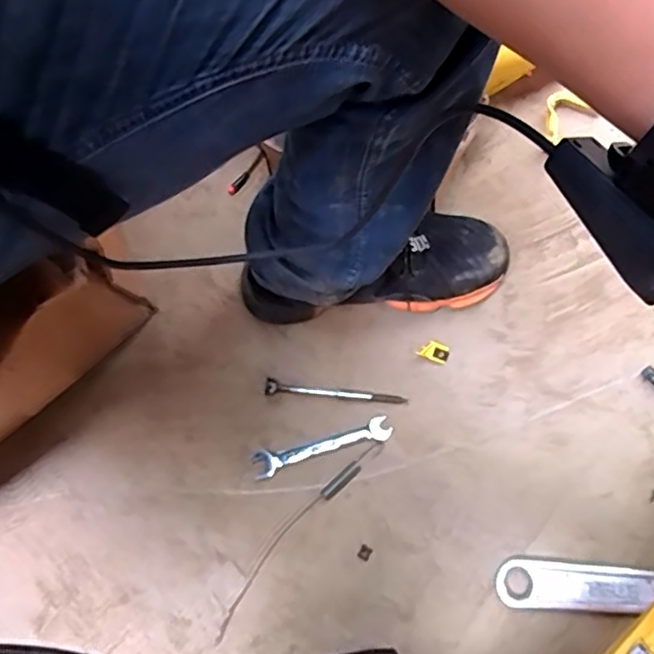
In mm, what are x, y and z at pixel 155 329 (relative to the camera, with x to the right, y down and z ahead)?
(-171, -3, 680)

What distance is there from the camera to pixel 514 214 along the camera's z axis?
67.7cm

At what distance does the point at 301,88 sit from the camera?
29.6 cm

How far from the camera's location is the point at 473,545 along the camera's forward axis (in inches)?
22.96

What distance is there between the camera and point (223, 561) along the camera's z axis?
24.04 inches

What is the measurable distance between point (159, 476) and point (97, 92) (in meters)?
0.422

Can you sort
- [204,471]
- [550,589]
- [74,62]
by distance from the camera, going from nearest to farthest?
1. [74,62]
2. [550,589]
3. [204,471]

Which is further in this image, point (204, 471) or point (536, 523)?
point (204, 471)

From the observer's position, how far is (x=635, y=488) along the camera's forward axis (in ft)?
1.886

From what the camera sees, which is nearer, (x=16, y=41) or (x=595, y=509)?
(x=16, y=41)

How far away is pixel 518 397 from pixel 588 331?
4.23 inches

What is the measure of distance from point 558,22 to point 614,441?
51.2cm

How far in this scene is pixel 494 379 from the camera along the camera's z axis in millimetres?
622

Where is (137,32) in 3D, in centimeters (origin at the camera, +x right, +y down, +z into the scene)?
(-8.7, -13.6, 28.2)

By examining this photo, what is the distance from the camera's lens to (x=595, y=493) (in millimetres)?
578

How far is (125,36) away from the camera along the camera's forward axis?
283mm

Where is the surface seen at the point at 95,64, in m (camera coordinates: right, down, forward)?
(-0.107, -0.124, 0.292)

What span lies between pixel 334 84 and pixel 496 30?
4.48 inches

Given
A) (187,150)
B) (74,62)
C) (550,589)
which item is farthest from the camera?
(550,589)

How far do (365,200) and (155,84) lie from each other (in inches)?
7.08

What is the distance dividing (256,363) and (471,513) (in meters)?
0.255

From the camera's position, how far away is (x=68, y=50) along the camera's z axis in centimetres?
29.2

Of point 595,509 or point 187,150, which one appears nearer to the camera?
point 187,150
